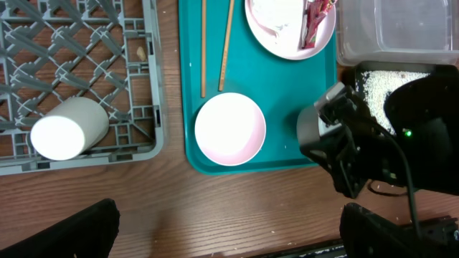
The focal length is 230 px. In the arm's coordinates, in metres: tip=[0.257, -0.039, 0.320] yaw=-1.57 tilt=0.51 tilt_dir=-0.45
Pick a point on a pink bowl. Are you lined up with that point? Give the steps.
Pink bowl: pixel (230, 126)
Going straight down, the gripper lands at: (186, 147)
Offset right in the image: about 0.076 m
Offset up in the image: about 0.037 m
Image right, in the arm's axes = (cos(yaw), sin(yaw)) = (cos(-1.57), sin(-1.57)) = (0.001, -1.000)
Image up, in the arm's axes = (-sin(yaw), cos(yaw)) = (1.000, 0.001)
Move = offset right * image right + offset up * image up = 0.076 * (0.001, -1.000) + 0.037 * (1.000, 0.001) = (0.037, -0.076) m
New position = tip + move = (0.257, -0.039) + (0.037, -0.076) = (0.294, -0.115) m
Distance to move = sqrt(0.037^2 + (-0.076)^2) = 0.085 m
Lined up (within 0.02 m)? 0.085 >= 0.02, so no
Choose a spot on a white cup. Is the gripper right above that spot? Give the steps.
White cup: pixel (72, 127)
Going straight down, the gripper lands at: (186, 147)
Offset right in the image: about -0.138 m
Offset up in the image: about 0.033 m
Image right, in the arm's axes = (cos(yaw), sin(yaw)) = (cos(-1.57), sin(-1.57)) = (0.001, -1.000)
Image up, in the arm's axes = (-sin(yaw), cos(yaw)) = (1.000, 0.001)
Move = offset right * image right + offset up * image up = -0.138 * (0.001, -1.000) + 0.033 * (1.000, 0.001) = (0.033, 0.138) m
New position = tip + move = (0.257, -0.039) + (0.033, 0.138) = (0.290, 0.099) m
Distance to move = sqrt(0.033^2 + 0.138^2) = 0.142 m
Lined up (within 0.02 m)? 0.142 >= 0.02, so no
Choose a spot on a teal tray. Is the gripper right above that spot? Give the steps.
Teal tray: pixel (284, 83)
Going straight down, the gripper lands at: (186, 147)
Offset right in the image: about 0.186 m
Offset up in the image: about 0.122 m
Image right, in the arm's axes = (cos(yaw), sin(yaw)) = (cos(-1.57), sin(-1.57)) = (0.001, -1.000)
Image up, in the arm's axes = (-sin(yaw), cos(yaw)) = (1.000, 0.001)
Move = offset right * image right + offset up * image up = 0.186 * (0.001, -1.000) + 0.122 * (1.000, 0.001) = (0.122, -0.186) m
New position = tip + move = (0.257, -0.039) + (0.122, -0.186) = (0.379, -0.225) m
Distance to move = sqrt(0.122^2 + (-0.186)^2) = 0.222 m
Lined up (within 0.02 m)? 0.222 >= 0.02, so no
